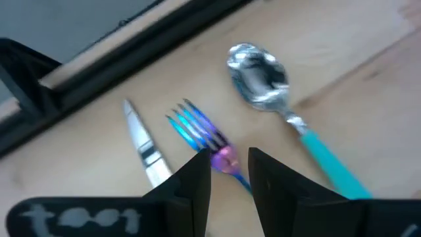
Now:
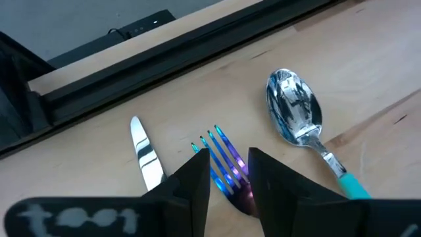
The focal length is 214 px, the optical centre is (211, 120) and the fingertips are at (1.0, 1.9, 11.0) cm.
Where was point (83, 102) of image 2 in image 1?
[83, 89]
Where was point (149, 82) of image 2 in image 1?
[137, 65]
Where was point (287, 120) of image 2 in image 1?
[253, 88]
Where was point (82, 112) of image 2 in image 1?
[84, 98]
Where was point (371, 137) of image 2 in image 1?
[340, 96]
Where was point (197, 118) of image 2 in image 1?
[176, 93]
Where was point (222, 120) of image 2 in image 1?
[196, 92]
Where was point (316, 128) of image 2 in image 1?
[282, 93]
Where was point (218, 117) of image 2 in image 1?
[193, 90]
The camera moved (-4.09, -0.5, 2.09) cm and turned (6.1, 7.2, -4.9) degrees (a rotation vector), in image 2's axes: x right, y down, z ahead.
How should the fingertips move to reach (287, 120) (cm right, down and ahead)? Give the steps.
In image 1: (253, 88)
Lens distortion: small
Corrected for the turn = (253, 88) rotated by (-6.1, -7.2, 4.9) degrees = (227, 114)
Parallax in x = 227 − 287 = -60 px
Pixels from centre = 227 − 211 = 16 px
Depth = (focal length × move right − pixels from centre × move ahead) ÷ parallax = (214 × (-4.09) − 16 × 2.09) ÷ (-60) = (-875.26 − 33.44) ÷ (-60) = -908.7 ÷ (-60) = 15.1 cm
Right of the camera = (x − centre x) × depth ÷ focal length = (287 − 211) × 15.1 ÷ 214 = 5.4 cm
Down from the camera = (y − centre y) × depth ÷ focal length = (120 − 120) × 15.1 ÷ 214 = 0.0 cm
Offset = (right, down, depth) − fingertips = (5.4, 0.0, 15.1) − (1.0, 1.9, 11.0) = (4.4, -1.9, 4.1) cm
Would closing now pinch that exact spot? no
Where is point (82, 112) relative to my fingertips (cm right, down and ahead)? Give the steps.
In image 1: (84, 98)
Lens distortion: small
Corrected for the turn = (84, 98) rotated by (-6.1, -7.2, 4.9) degrees = (47, 107)
Parallax in x = 47 − 82 = -35 px
Pixels from centre = 47 − 211 = -164 px
Depth = (focal length × move right − pixels from centre × move ahead) ÷ parallax = (214 × (-4.09) − (-164) × 2.09) ÷ (-35) = (-875.26 − (-342.76)) ÷ (-35) = -532.5 ÷ (-35) = 15.2 cm
Right of the camera ≈ -9.3 cm
Down from the camera ≈ -0.5 cm
Offset = (right, down, depth) − fingertips = (-9.3, -0.5, 15.2) − (1.0, 1.9, 11.0) = (-10.3, -2.4, 4.2) cm
Would closing now pinch that exact spot? no
